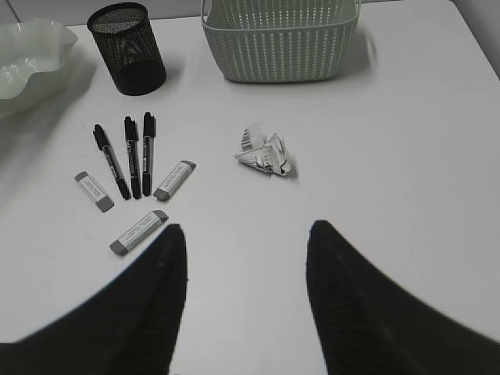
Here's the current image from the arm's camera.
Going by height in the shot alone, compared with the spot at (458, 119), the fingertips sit lower.
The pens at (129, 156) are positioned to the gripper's left.
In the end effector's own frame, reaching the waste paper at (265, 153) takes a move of 2.5 centimeters right, 8.7 centimeters down and 30.6 centimeters forward.
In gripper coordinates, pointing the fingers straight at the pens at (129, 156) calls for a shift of 13.5 centimeters left and 9.8 centimeters down.
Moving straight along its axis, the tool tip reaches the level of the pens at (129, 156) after 32.8 centimeters.
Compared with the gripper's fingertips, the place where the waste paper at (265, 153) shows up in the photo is higher.
